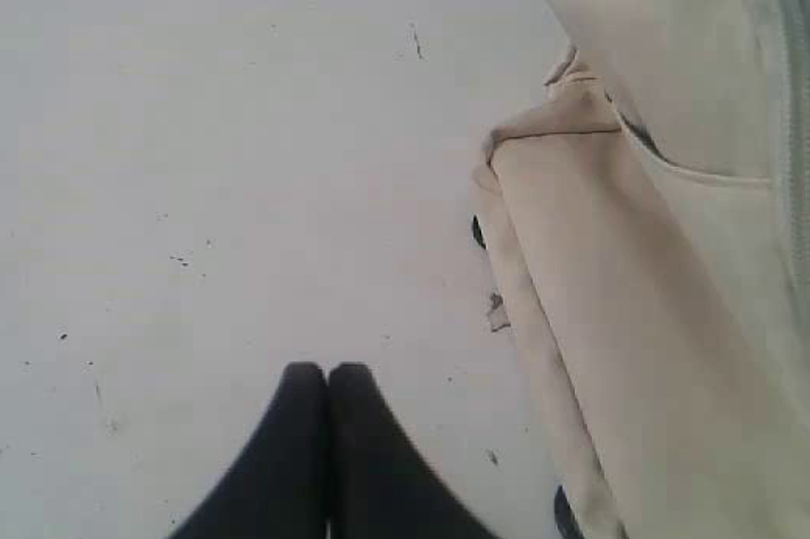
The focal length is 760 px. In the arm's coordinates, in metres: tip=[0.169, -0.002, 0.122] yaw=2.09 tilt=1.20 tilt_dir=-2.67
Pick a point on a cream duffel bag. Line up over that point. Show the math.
Cream duffel bag: at (679, 412)
Spot straight below the gripper: below the image
Offset right in the image ≈ 0.121 m
Offset up in the image ≈ 0.069 m
Image right, in the arm's axes = (cos(yaw), sin(yaw)) = (cos(2.09), sin(2.09)) = (-0.496, 0.868)
Image up, in the arm's axes = (-sin(yaw), cos(yaw)) = (-0.868, -0.496)
Move = offset right * image right + offset up * image up = 0.121 * (-0.496, 0.868) + 0.069 * (-0.868, -0.496) = (-0.120, 0.071) m
Target = tip + move = (0.169, -0.002) + (-0.120, 0.071) = (0.049, 0.069) m
Distance to move = sqrt((-0.120)^2 + 0.071^2) = 0.139 m
Lined up already (within 0.02 m)? 0.139 >= 0.02, so no
